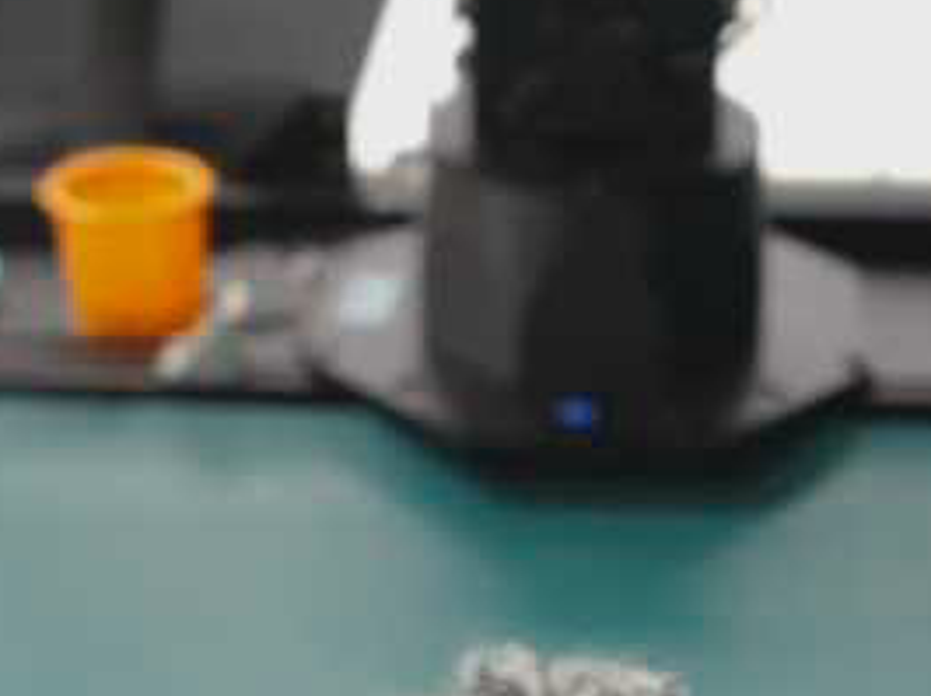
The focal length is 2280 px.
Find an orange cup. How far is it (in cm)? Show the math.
Position in the image: (127, 236)
Edge pixels: (54, 248), (211, 248)
Size in pixels = 211 - 54 = 157 px
Physical size ~ 5.6 cm
Depth = focal length * physical size / size in pixels = 2280 * 5.6 / 157 = 81.3 cm
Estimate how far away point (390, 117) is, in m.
1.001
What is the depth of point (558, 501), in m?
0.745
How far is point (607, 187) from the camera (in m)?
0.715
